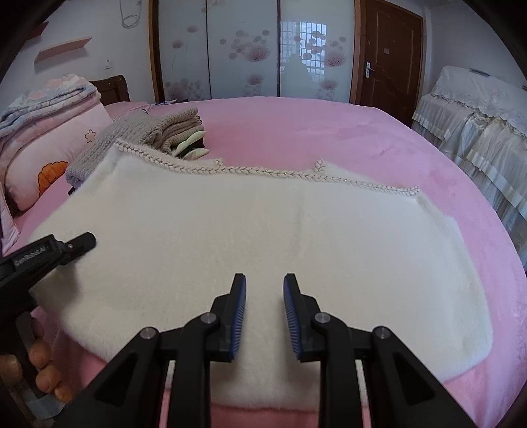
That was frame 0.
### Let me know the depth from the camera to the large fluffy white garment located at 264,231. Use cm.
19.5

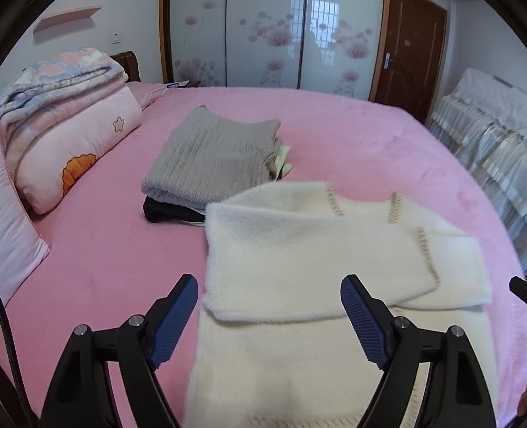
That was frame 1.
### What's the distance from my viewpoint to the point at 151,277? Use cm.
30.8

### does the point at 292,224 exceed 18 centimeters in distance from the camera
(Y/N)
Y

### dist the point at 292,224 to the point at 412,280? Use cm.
23.5

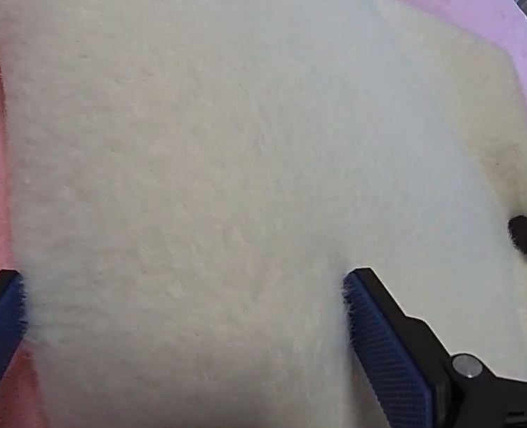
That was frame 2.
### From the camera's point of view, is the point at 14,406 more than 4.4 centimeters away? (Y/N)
Y

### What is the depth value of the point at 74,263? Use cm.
10.9

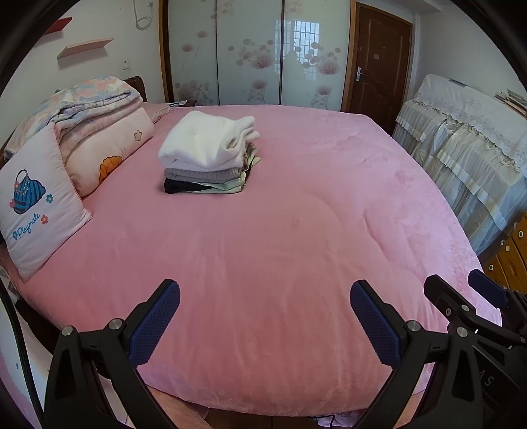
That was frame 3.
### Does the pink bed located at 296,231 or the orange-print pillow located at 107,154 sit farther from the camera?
orange-print pillow

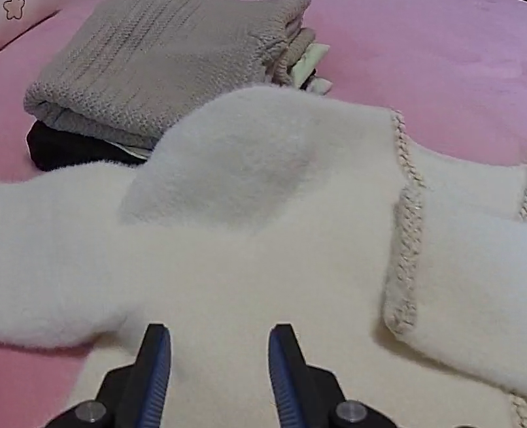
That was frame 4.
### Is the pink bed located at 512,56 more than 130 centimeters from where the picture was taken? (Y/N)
N

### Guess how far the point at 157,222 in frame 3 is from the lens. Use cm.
50.1

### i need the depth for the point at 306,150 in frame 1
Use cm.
61.2

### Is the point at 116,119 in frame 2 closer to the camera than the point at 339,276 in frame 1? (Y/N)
Y

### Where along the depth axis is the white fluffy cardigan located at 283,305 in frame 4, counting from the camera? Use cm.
25.4

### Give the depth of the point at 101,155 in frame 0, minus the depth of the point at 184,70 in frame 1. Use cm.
-146.1

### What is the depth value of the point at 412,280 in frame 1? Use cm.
29.1

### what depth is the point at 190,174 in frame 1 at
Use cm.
38.8

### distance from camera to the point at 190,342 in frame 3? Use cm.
29.7

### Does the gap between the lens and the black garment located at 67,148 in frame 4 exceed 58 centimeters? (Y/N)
N

